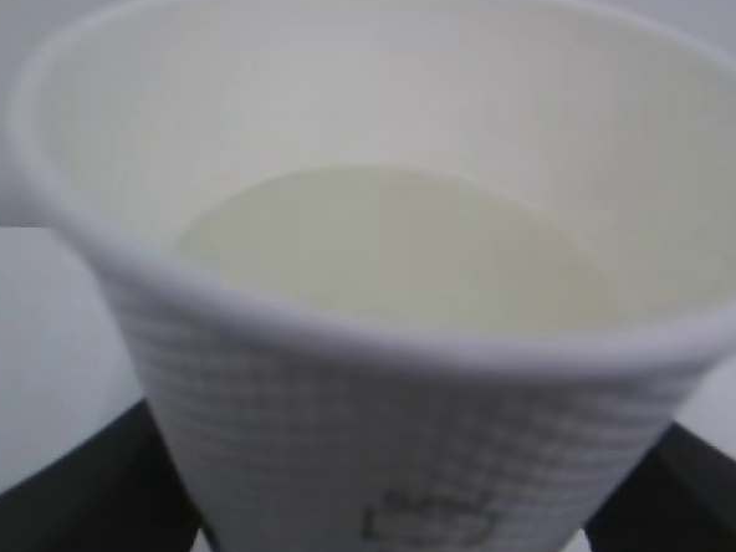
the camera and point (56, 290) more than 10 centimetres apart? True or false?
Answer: true
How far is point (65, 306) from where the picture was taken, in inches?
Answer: 8
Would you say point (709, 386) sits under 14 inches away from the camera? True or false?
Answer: true
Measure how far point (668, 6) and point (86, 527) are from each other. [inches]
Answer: 10
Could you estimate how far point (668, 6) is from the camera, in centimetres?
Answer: 22
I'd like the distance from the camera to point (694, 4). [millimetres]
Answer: 221
